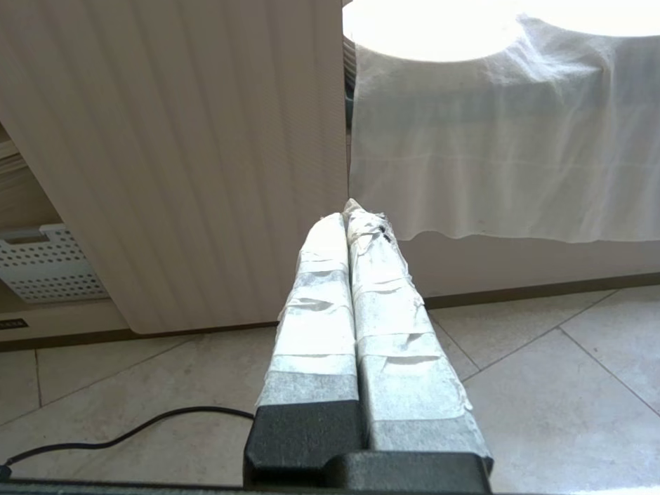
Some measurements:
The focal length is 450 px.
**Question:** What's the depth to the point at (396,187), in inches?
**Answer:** The camera is 24.6 in from the point at (396,187).

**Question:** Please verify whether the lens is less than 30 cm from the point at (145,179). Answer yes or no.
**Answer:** no

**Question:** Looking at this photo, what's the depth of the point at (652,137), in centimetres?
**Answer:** It's 62.8 cm away.

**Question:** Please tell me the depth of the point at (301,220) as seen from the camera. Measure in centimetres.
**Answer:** Close to 66.2 cm.

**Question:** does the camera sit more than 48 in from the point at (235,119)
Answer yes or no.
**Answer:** no

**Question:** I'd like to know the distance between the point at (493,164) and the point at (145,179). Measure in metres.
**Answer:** About 0.474 m, straight-line.

